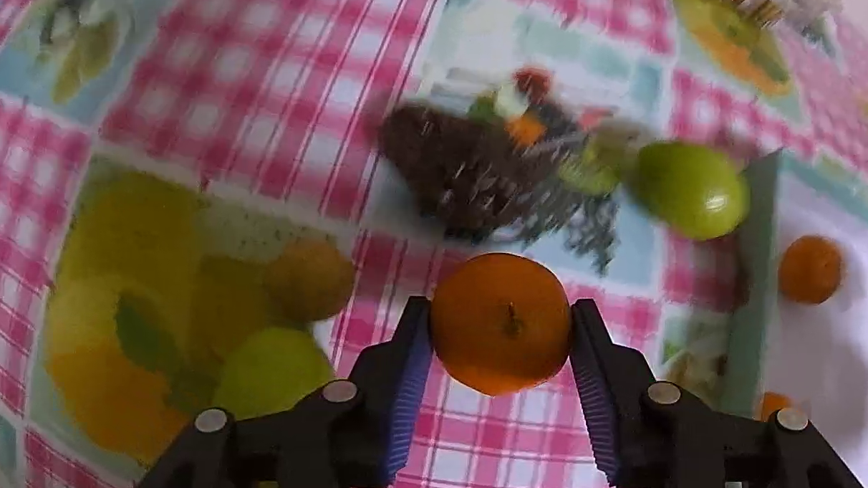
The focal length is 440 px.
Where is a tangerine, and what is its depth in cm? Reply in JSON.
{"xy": [498, 320], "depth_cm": 9.8}
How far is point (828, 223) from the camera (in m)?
0.215
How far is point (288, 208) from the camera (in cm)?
14.0
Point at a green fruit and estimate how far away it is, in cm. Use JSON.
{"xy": [685, 184], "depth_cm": 16.1}
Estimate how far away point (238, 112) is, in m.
0.145
